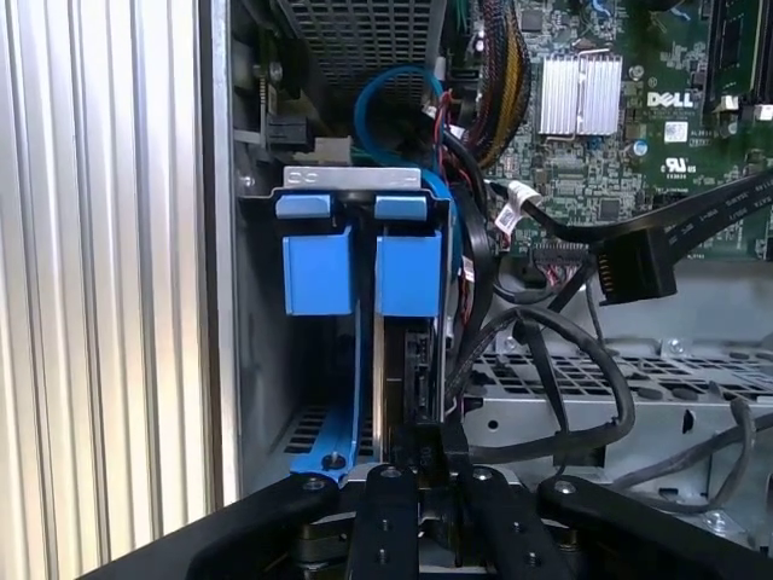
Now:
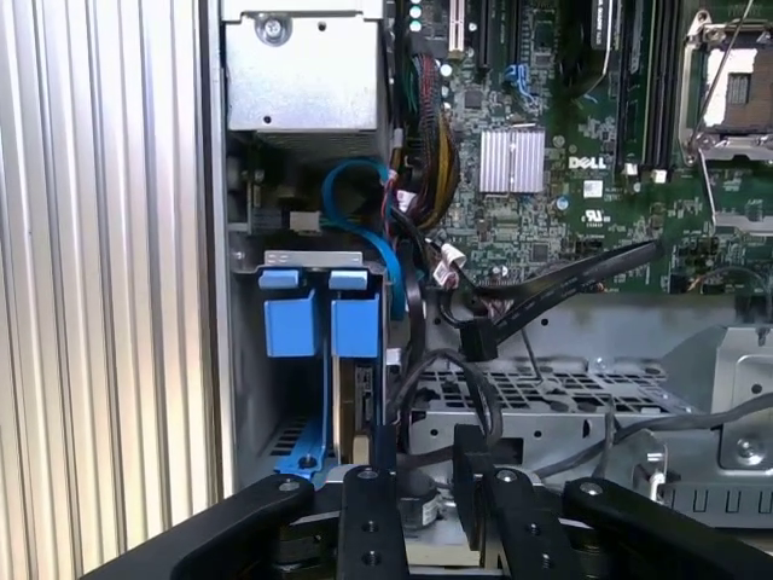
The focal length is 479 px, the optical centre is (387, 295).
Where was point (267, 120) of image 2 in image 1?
out of view
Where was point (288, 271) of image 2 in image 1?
[316, 195]
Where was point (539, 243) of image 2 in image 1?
[608, 198]
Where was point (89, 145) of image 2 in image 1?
[68, 80]
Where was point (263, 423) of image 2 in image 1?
[276, 411]
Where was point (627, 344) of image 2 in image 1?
[708, 324]
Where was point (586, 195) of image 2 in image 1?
[667, 139]
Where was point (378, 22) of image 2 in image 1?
out of view
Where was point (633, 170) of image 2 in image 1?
[733, 104]
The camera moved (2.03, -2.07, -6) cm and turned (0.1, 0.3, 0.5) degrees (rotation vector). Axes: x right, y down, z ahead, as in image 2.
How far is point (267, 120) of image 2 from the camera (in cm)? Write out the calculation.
Match in image 1: out of view, so can't triangulate
Estimated depth ≈ 19.6 cm
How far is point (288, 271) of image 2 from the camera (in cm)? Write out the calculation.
Match in image 1: (316, 195)
Lens distortion: small
With the camera's turn undone = (316, 195) rotated by (-0.1, -0.3, -0.5) degrees = (313, 196)
Shift in y = 196 - 271 = -75 px
Pixels from centre = 196 - 295 = -99 px
Depth = (focal length · move down - pixels from centre · move ahead) / shift = (479 · (-2.07) - (-99) · (-6)) / (-75) = (-991.53 - 594) / (-75) = -1585.53 / (-75) = 21.1 cm
